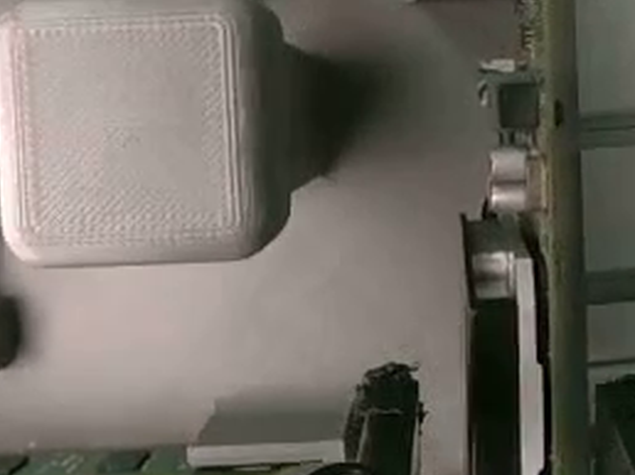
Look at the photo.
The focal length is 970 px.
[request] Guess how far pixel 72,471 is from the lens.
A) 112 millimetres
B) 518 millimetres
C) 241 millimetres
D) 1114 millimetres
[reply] C
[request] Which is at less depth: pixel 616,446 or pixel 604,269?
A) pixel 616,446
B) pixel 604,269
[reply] A
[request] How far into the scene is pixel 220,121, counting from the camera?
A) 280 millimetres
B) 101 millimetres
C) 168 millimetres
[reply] B
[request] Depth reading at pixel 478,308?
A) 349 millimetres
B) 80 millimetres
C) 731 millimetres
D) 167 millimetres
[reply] D
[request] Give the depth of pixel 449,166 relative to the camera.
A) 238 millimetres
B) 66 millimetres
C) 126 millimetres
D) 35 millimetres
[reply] A
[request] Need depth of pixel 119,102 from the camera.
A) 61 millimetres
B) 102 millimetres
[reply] B
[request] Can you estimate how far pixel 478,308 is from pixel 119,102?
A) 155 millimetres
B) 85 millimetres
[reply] B
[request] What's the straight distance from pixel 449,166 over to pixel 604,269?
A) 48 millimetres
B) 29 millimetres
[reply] A
